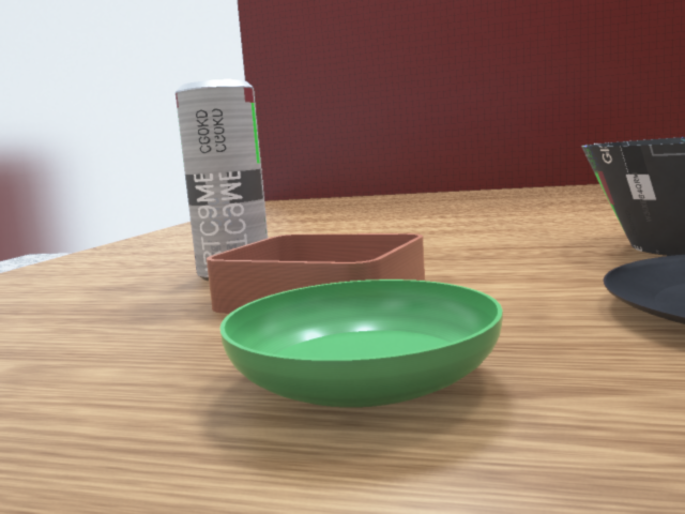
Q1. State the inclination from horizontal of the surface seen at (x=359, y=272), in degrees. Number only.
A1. 90

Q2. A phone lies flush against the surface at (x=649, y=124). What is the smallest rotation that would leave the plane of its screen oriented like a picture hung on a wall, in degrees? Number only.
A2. 0

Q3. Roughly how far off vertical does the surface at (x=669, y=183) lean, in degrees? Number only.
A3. 25

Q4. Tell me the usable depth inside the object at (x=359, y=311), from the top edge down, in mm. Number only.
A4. 19

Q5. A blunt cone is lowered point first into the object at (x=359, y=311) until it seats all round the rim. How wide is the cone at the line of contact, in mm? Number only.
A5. 98

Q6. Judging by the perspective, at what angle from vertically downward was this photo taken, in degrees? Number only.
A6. 80

